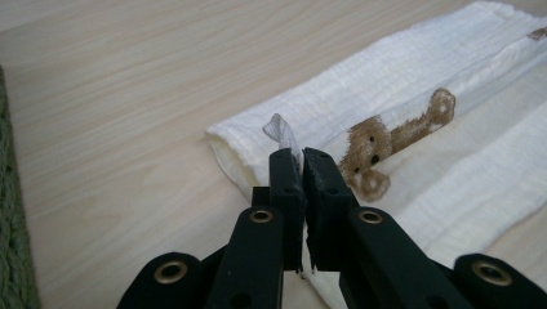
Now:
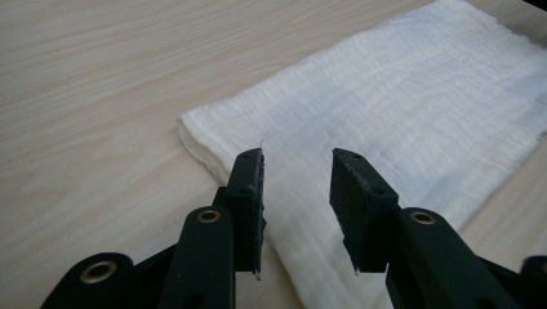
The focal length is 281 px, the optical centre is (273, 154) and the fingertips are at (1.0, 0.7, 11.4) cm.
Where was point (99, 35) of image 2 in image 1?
[147, 68]
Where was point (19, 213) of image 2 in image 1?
[84, 235]
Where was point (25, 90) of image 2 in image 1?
[86, 123]
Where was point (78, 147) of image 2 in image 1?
[130, 173]
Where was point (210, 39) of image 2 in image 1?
[244, 65]
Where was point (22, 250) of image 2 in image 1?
[87, 268]
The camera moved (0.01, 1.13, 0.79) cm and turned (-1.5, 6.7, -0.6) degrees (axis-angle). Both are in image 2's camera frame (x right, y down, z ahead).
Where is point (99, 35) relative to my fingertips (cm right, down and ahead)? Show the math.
In image 1: (147, 68)
Lens distortion: small
Without the rotation = (147, 68) rotated by (1.5, -6.7, 0.6) degrees = (105, 53)
Parallax in y = 53 − 35 = 18 px
Pixels from centre = 53 − 154 = -101 px
Depth = (focal length × move down − pixels from centre × move ahead) / parallax = (281 × 1.13 − (-101) × 0.79) / 18 = (317.53 − (-79.79)) / 18 = 397.32 / 18 = 22.1 cm
Right of the camera ≈ -13.8 cm
Down from the camera ≈ -9.5 cm
From the fingertips = (right, down, depth) − fingertips = (-13.8, -9.5, 22.1) − (1.0, 0.7, 11.4) = (-14.8, -10.2, 10.7) cm
Between the fingers? no
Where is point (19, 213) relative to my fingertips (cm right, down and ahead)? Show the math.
In image 1: (84, 235)
Lens distortion: small
Without the rotation = (84, 235) rotated by (1.5, -6.7, 0.6) degrees = (33, 232)
Parallax in y = 232 − 213 = 19 px
Pixels from centre = 232 − 154 = 78 px
Depth = (focal length × move down − pixels from centre × move ahead) / parallax = (281 × 1.13 − 78 × 0.79) / 19 = (317.53 − 61.62) / 19 = 255.91 / 19 = 13.5 cm
Right of the camera = (x − centre x) × depth / focal length = (19 − 273) × 13.5 / 281 = -12.2 cm
Down from the camera = (y − centre y) × depth / focal length = (213 − 154) × 13.5 / 281 = 2.8 cm
From the fingertips = (right, down, depth) − fingertips = (-12.2, 2.8, 13.5) − (1.0, 0.7, 11.4) = (-13.2, 2.1, 2.1) cm
Between the fingers? no
